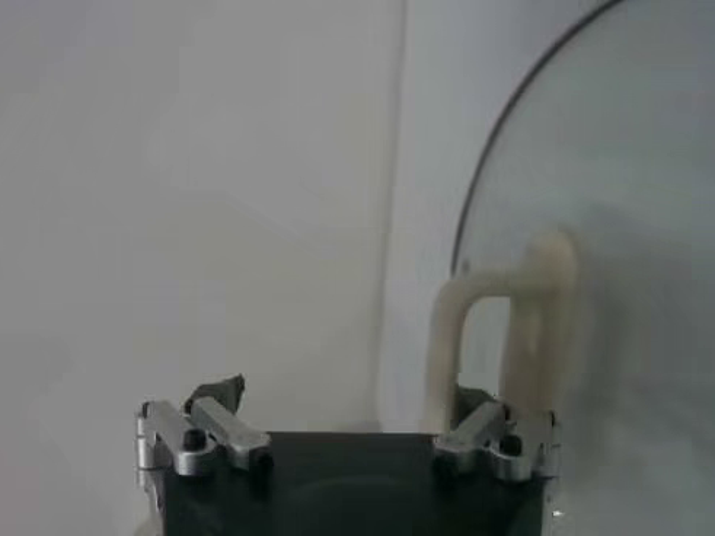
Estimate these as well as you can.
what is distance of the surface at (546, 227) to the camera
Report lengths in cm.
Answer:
22.1 centimeters
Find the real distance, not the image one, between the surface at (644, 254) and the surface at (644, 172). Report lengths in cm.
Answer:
2.7 centimeters
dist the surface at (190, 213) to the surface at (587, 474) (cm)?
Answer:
38.3 centimeters
